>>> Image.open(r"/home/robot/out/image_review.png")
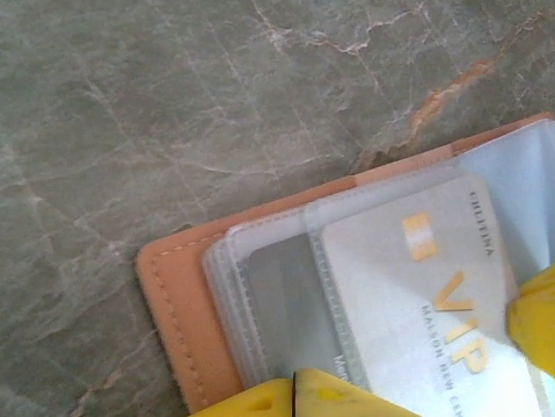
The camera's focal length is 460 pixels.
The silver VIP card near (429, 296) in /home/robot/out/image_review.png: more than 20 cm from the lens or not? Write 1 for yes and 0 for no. 0
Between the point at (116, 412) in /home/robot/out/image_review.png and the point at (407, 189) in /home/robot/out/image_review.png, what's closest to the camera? The point at (116, 412) in /home/robot/out/image_review.png
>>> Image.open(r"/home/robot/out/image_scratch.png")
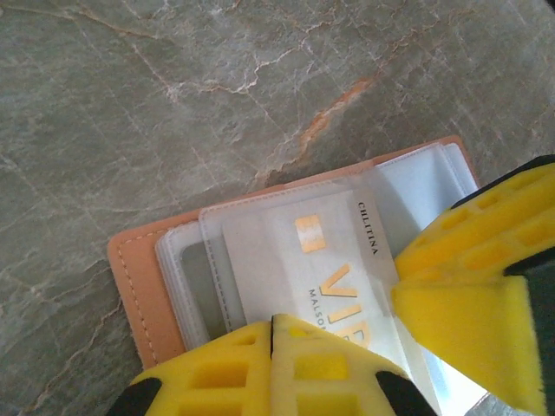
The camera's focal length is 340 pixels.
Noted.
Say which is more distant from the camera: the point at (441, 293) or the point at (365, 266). The point at (365, 266)
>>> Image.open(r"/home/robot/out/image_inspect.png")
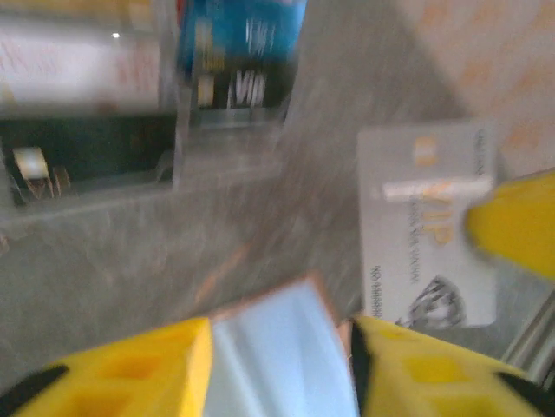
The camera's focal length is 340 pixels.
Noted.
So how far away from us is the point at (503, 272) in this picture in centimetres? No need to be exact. 41 cm
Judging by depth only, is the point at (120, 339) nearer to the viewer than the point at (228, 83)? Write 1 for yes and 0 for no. 1
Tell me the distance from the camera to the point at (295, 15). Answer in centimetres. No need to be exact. 23 cm
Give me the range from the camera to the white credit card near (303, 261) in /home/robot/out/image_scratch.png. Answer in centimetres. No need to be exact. 10 cm
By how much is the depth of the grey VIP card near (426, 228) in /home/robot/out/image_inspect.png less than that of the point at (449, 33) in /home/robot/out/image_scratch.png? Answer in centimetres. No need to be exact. 5 cm
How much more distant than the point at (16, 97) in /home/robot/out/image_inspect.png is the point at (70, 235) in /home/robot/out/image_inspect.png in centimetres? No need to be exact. 3 cm
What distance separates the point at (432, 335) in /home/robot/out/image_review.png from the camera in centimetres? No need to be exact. 11 cm
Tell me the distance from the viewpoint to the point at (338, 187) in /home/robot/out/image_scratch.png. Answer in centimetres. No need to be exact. 11 cm
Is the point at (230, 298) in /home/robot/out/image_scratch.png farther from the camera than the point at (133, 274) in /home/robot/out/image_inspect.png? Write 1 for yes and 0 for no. 0
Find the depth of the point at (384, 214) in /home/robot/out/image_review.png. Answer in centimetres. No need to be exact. 11 cm
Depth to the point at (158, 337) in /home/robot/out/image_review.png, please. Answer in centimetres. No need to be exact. 10 cm
